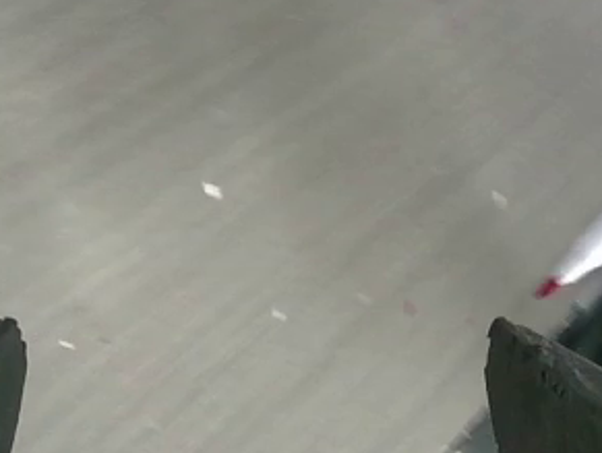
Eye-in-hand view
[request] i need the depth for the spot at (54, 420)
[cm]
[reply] 27.5 centimetres.
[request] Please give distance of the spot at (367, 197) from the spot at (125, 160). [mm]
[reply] 124 millimetres.
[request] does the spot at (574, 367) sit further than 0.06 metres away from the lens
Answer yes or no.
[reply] Yes.
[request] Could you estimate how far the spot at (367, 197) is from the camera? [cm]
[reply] 37.0 centimetres.
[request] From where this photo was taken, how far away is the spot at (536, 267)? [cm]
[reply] 46.4 centimetres.
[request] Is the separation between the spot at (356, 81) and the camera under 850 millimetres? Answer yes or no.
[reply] Yes.
